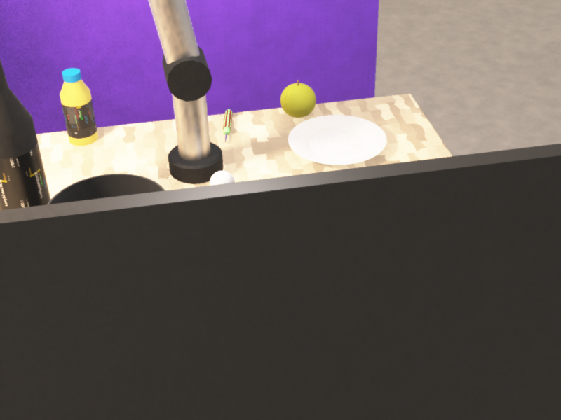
Depth check: which is nearer the camera, the plate at (337, 139) or the point at (360, 386)? -> the point at (360, 386)
i need the depth for the point at (344, 138)
(in centimeters) A rough figure will do. Spell it out. -> one hundred forty-five centimetres
Figure out the depth difference between the point at (126, 123) and the closer point at (311, 153)
(in centimeters) A rough figure will do. Spell it out. -> forty-two centimetres
Can you tell how far the point at (140, 300) is from the camera in centimeters? A rough figure will do. Spell it out. -> seventy-seven centimetres
Which object has the greater depth, the screwdriver at (227, 123) or the point at (78, 220)? -> the screwdriver at (227, 123)
